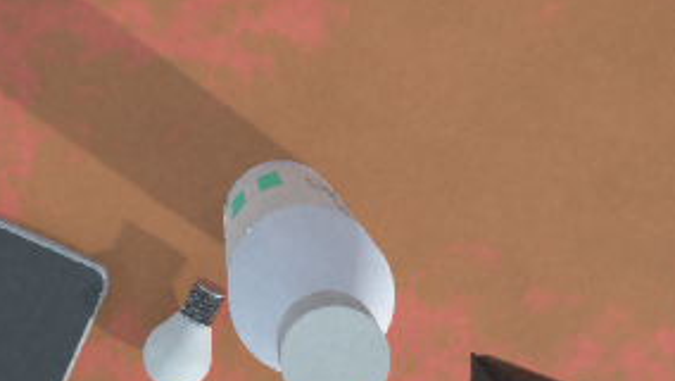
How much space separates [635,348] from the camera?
425mm

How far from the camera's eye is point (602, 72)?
0.395m

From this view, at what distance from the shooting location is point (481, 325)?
1.348ft

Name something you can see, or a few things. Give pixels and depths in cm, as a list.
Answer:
- bulb (184,339): 36.0 cm
- bottle (307,284): 24.0 cm

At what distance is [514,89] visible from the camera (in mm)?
390
